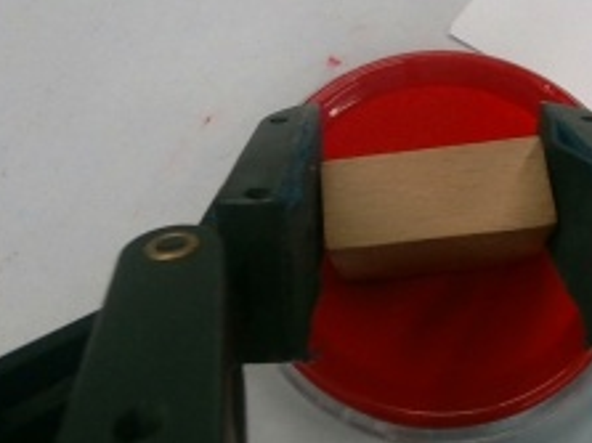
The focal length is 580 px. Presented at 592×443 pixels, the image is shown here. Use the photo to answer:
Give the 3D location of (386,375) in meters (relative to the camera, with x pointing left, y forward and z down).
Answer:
(-0.016, 0.103, 0.027)

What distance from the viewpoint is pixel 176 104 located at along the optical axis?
0.487 ft

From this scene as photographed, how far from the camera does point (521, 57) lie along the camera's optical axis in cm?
13.2

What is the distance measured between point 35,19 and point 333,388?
0.427ft

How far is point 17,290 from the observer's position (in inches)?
5.58

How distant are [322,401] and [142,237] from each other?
51 millimetres

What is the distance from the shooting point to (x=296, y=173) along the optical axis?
0.255 feet

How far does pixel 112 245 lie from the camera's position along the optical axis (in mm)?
140

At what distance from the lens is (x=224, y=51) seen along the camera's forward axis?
0.15 m

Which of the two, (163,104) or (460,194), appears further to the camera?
(163,104)

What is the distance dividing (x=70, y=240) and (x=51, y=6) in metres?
0.07

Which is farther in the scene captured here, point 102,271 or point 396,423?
point 102,271

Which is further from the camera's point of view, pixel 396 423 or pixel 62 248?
pixel 62 248

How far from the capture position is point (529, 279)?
0.10 metres

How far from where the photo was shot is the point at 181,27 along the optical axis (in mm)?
156

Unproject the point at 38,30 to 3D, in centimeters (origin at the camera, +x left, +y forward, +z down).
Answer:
(6.8, 16.6, -5.2)

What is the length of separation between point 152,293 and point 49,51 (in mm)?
121

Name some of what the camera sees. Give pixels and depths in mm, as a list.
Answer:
- tan wooden block (439, 200): 83 mm
